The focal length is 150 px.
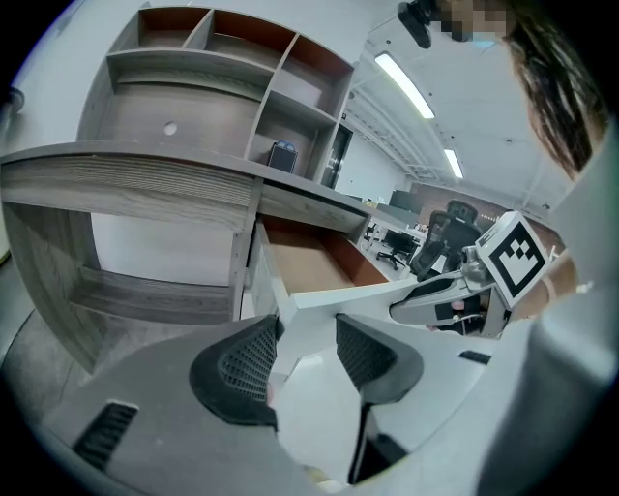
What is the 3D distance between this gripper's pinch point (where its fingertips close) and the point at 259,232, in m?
0.12

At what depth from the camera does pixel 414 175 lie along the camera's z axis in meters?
4.06

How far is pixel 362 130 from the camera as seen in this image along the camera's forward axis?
2834 millimetres

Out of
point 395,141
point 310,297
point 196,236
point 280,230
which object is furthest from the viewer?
point 395,141

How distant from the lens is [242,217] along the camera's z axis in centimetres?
17.3

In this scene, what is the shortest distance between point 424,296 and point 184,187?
1.006ft

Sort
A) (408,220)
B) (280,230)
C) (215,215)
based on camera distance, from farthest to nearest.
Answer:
(408,220), (280,230), (215,215)

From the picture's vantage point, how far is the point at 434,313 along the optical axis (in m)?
0.12

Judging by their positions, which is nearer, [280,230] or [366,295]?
[366,295]

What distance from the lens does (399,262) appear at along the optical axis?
2.56 meters

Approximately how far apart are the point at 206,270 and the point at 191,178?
1.304 ft

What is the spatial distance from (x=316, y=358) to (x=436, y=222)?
1.47 m

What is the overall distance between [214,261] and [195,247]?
73 mm

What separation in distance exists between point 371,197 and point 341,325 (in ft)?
15.02

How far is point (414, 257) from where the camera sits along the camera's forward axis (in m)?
1.31

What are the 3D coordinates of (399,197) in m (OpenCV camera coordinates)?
(1.548, -0.838, 2.197)

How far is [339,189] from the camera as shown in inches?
140.14

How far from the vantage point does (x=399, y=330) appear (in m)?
0.07

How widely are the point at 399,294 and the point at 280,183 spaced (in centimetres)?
20.0

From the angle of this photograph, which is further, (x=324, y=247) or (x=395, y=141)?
(x=395, y=141)

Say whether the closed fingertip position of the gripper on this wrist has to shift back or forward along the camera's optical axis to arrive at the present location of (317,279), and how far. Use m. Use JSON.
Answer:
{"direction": "forward", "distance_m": 0.129}

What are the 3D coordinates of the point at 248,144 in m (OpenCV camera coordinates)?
(-0.170, -0.282, 0.342)

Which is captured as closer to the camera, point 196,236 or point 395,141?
point 196,236

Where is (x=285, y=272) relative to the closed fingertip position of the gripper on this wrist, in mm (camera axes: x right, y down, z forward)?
(-44, -12, 112)

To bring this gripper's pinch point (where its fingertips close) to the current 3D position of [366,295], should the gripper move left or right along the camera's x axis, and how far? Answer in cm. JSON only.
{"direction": "right", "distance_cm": 4.2}

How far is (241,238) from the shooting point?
0.616 ft

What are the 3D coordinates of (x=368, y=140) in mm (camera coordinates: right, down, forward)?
(1552, -2785, 3225)
